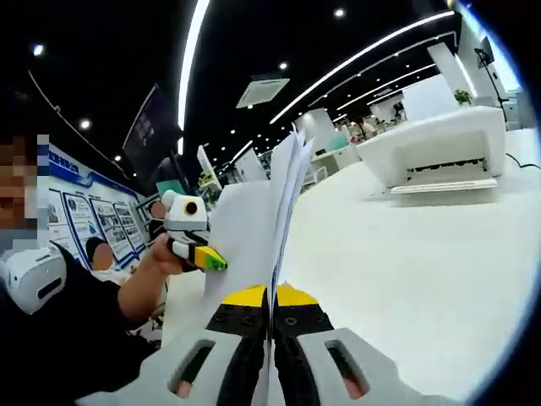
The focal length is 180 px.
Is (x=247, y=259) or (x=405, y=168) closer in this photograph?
(x=247, y=259)

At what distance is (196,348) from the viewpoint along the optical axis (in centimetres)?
4.5

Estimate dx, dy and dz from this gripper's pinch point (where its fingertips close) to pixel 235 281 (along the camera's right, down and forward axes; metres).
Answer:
(-0.051, 0.034, 0.067)

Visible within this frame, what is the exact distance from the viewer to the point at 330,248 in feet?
1.02

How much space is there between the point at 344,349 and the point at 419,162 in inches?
18.68

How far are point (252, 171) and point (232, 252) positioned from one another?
2709 millimetres

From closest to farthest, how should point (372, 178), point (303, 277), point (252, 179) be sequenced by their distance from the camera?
1. point (303, 277)
2. point (372, 178)
3. point (252, 179)

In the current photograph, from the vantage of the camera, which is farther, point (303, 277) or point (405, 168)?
point (405, 168)

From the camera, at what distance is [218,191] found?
331.5 centimetres

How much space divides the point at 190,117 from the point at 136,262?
3.15 m

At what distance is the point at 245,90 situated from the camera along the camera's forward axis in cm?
271.1

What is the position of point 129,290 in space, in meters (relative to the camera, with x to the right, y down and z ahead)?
(-0.336, 0.204, 0.294)

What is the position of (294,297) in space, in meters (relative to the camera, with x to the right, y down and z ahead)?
(0.014, 0.051, 0.089)

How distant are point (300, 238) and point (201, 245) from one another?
25.1 cm

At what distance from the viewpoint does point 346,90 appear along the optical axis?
4.62m

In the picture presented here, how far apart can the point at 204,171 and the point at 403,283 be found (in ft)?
13.07

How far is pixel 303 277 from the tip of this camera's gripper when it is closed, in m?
0.16

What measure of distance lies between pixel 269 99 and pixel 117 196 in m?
4.07

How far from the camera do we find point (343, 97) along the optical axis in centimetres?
472.8

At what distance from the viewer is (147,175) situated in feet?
3.03

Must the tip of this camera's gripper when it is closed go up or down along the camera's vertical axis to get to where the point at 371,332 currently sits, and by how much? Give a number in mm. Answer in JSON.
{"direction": "down", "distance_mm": 68}

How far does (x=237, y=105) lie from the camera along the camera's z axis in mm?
3156

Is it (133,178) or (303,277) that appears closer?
(303,277)

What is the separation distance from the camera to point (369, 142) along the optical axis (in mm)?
355

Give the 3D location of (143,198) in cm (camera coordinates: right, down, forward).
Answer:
(-396.5, -23.5, 459.5)

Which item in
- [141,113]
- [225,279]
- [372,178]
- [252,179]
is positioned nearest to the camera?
[225,279]

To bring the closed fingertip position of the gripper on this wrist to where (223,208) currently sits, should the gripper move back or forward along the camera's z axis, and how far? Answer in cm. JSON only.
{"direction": "forward", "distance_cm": 9.3}
